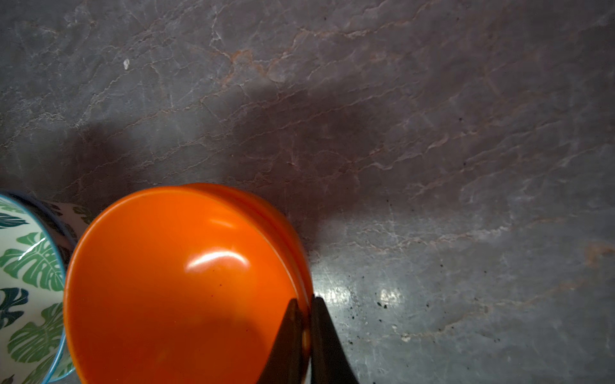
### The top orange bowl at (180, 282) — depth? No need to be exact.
About 0.12 meters.

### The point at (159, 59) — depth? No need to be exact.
About 0.17 meters.

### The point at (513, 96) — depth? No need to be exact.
About 0.13 meters.

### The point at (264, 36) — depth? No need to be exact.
About 0.15 meters.

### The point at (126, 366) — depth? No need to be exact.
About 0.10 meters.

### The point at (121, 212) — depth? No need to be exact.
About 0.10 meters.

